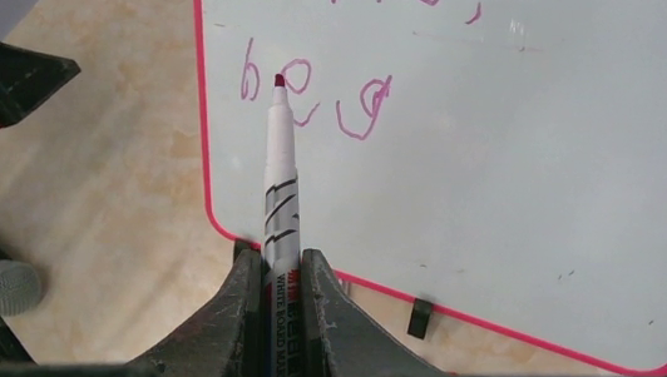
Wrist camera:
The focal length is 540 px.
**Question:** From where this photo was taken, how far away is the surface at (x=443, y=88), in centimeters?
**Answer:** 32.7

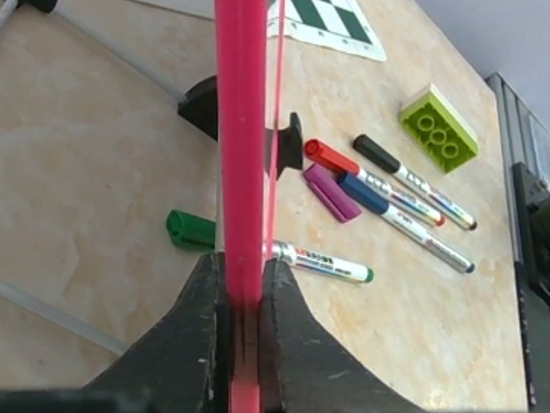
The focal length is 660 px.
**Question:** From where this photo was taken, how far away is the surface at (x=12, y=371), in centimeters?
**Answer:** 20.5

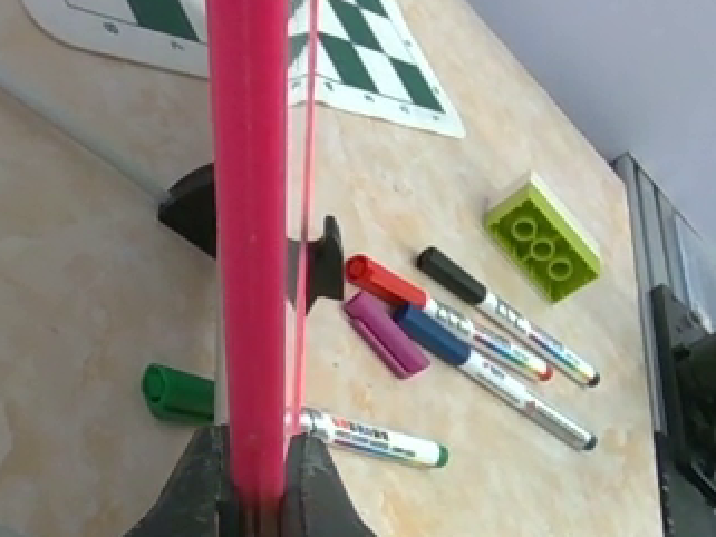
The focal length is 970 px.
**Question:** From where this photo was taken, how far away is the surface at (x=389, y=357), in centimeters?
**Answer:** 39.2

